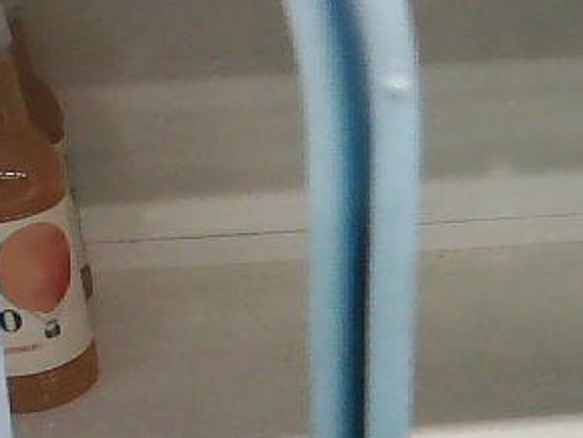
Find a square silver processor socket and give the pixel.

I can't tell, because I don't see any square silver processor socket.

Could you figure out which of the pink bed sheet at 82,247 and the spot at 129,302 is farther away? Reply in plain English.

I can't answer that: there isn't a pink bed sheet in the photo.

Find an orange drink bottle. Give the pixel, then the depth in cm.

35,264, 50.2 centimetres

